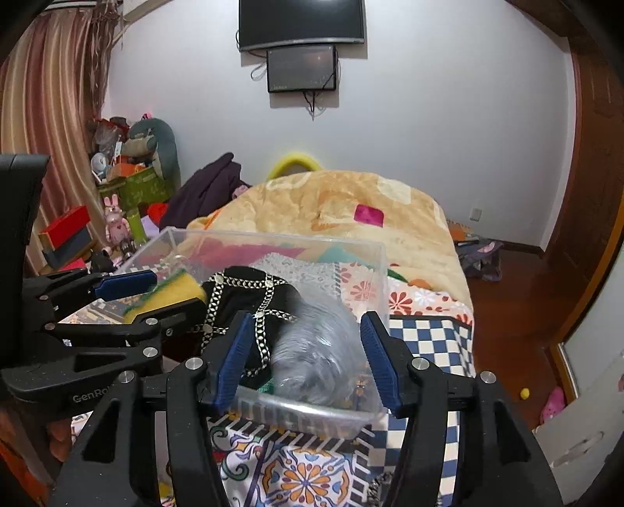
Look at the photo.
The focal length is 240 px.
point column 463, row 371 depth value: 172 mm
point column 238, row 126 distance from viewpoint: 1366 mm
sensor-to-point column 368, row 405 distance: 107 mm
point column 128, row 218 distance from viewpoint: 844 mm
